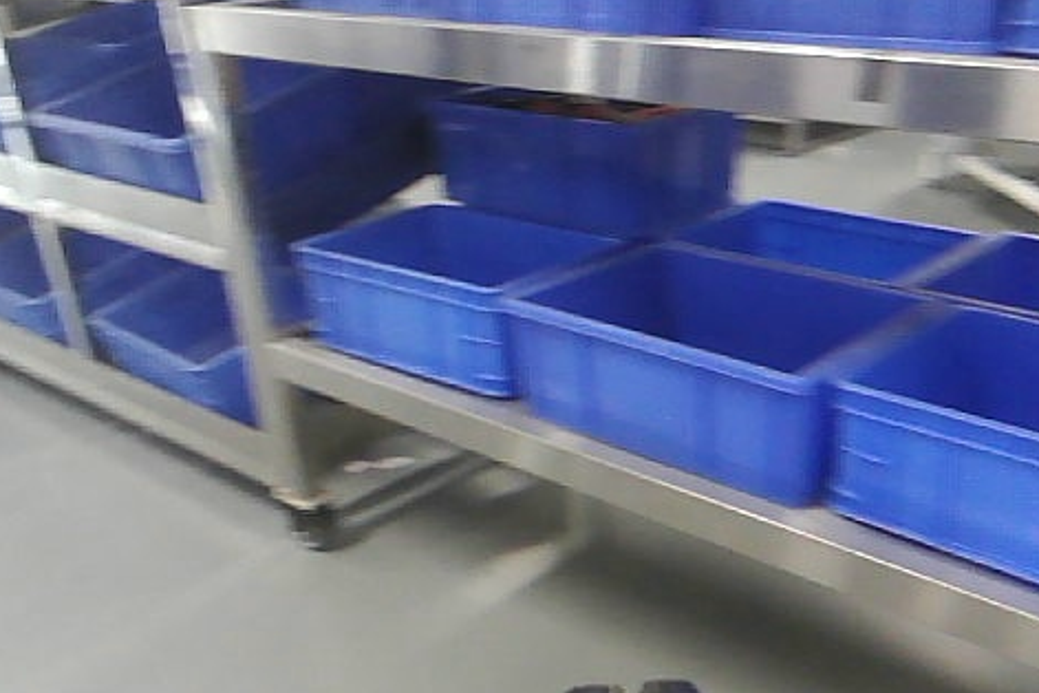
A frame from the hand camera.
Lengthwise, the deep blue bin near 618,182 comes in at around 0.49 metres.
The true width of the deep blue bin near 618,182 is 0.17 metres.
